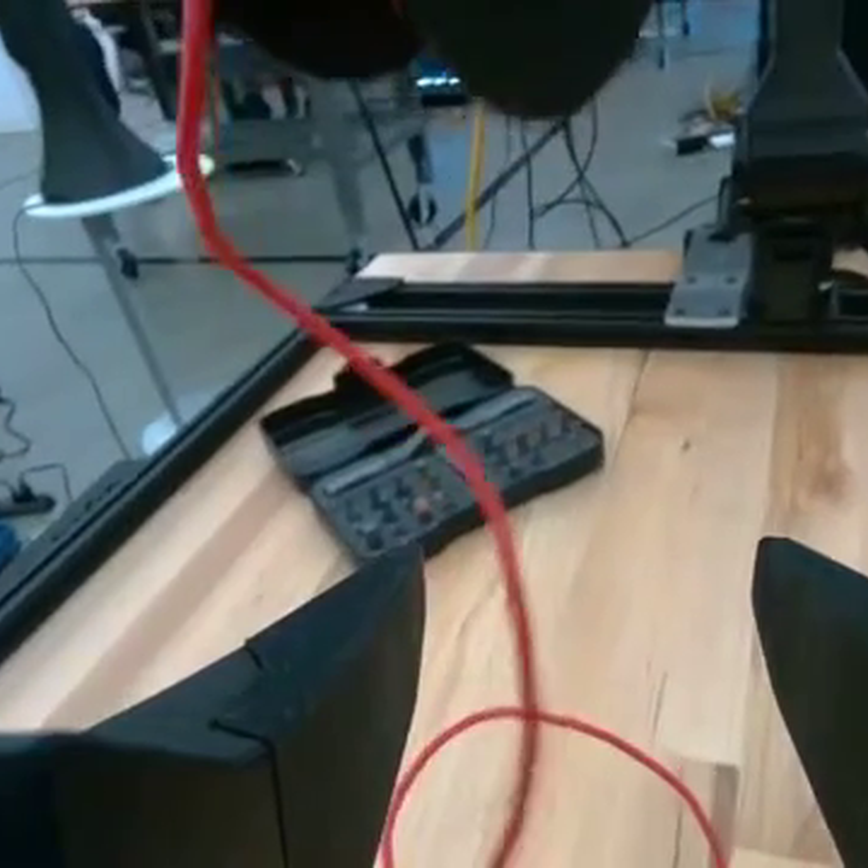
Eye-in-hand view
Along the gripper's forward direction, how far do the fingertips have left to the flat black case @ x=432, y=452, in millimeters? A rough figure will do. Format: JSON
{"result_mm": 337}
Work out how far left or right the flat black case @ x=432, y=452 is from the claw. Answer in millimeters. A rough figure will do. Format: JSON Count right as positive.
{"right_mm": -69}
